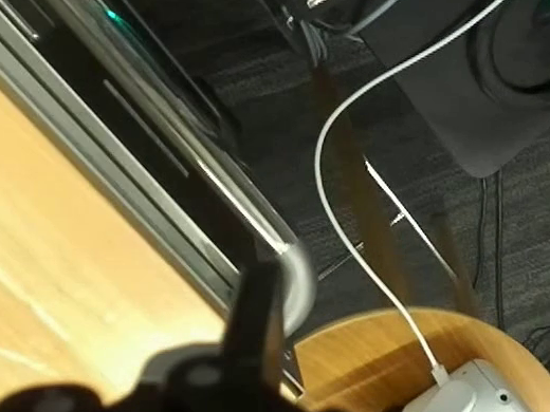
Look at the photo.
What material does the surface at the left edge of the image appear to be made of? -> Wood or wood-effect laminate
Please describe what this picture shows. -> The picture shows a tilted, partly blurred view past wooden surfaces and a metal-edged structure to a dark floor with several cables, with a white cable leading to a white device at the lower right.
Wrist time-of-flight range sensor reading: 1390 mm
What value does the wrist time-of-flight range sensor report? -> 1390 mm
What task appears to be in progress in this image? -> The task is not clear from this image, as the gripper is not visibly holding anything.
Find the distance between the point at <214, 74> and the camera. Measure in cm. Number only. -> 141.2
